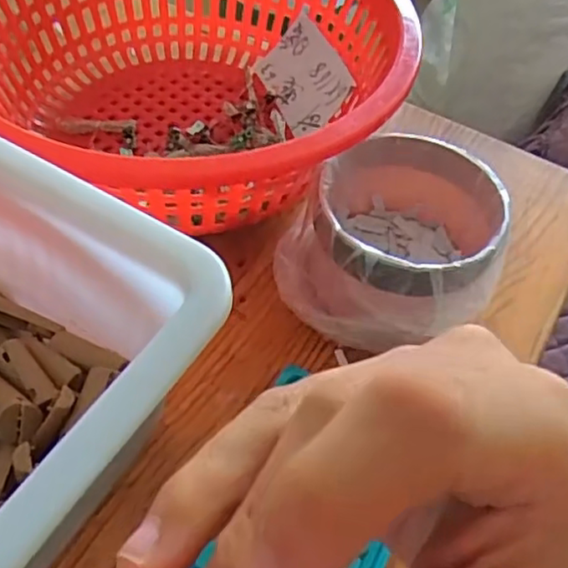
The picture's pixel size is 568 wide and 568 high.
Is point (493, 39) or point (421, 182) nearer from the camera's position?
point (421, 182)

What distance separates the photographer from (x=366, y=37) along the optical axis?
1.614 ft

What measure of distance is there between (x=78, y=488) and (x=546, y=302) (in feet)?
1.115

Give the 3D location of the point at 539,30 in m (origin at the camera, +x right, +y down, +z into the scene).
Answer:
(0.310, -0.307, 0.792)

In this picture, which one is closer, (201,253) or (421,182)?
(201,253)

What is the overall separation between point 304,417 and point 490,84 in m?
0.867

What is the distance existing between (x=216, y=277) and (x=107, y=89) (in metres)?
0.325

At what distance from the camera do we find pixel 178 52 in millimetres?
590

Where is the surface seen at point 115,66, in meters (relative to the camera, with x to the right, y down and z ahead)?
(-0.149, -0.193, 0.571)

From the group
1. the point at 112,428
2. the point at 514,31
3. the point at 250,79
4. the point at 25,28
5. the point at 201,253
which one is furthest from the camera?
the point at 514,31

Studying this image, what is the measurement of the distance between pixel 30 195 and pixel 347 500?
0.280m

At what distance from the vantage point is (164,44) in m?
0.585

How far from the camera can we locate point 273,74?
565 mm

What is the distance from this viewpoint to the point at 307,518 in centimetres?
9.5

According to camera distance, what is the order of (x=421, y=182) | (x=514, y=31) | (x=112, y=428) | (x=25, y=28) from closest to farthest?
(x=112, y=428) < (x=421, y=182) < (x=25, y=28) < (x=514, y=31)

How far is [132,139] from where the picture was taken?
20.04 inches

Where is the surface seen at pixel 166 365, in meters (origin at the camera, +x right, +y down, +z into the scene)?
(-0.048, 0.033, 0.267)

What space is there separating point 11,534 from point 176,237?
141 mm

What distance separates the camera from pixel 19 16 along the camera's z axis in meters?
0.493

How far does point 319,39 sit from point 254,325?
0.263 m

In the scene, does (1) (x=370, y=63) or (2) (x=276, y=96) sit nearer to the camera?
(1) (x=370, y=63)

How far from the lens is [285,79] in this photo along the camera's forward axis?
0.556 meters

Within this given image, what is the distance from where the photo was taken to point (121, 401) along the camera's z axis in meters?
0.257
